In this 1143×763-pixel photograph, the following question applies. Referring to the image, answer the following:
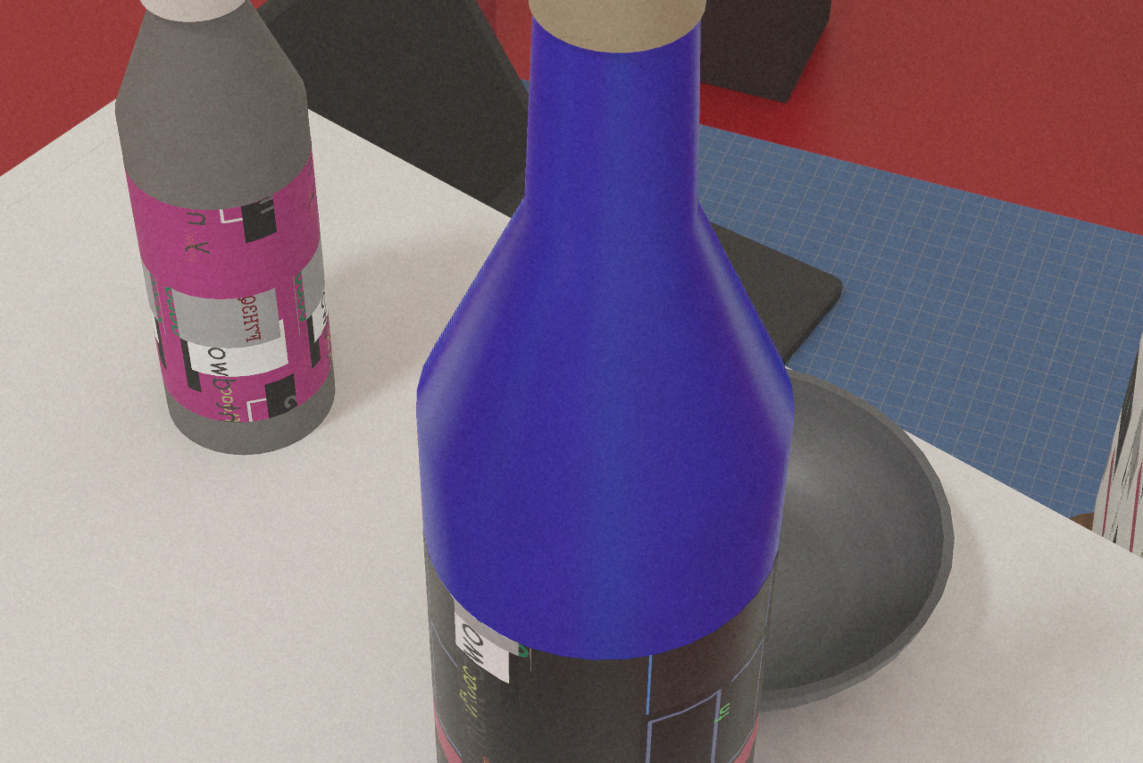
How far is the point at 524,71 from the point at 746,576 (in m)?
2.108

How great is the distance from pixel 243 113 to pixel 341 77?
680 millimetres

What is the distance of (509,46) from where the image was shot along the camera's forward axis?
2.543 meters

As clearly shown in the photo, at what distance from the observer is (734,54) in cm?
244.8

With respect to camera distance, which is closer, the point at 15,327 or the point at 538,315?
the point at 538,315

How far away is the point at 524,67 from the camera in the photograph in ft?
8.254

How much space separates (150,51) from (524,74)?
6.365ft

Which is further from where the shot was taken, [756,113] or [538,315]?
[756,113]

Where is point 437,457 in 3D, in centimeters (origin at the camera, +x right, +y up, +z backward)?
(-2.6, -1.5, -42.6)

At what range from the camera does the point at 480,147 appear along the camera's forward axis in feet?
4.373

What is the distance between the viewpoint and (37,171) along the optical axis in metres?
0.769

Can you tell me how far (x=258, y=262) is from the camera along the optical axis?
623mm

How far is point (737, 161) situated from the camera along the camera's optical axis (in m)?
1.396

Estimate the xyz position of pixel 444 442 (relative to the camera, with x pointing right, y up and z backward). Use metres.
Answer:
(-0.025, -0.012, -0.424)

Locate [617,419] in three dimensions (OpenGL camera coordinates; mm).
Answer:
(8, -7, -403)

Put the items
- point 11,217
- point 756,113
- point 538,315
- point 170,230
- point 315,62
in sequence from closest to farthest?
point 538,315 < point 170,230 < point 11,217 < point 315,62 < point 756,113

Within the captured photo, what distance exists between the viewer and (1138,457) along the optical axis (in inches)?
31.79

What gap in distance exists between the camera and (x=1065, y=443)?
4.034 feet

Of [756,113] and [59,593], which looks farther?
[756,113]

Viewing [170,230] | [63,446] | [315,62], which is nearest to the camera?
[170,230]

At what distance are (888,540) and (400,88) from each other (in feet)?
2.345

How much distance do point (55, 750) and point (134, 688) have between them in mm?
28

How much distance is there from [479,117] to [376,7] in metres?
0.097
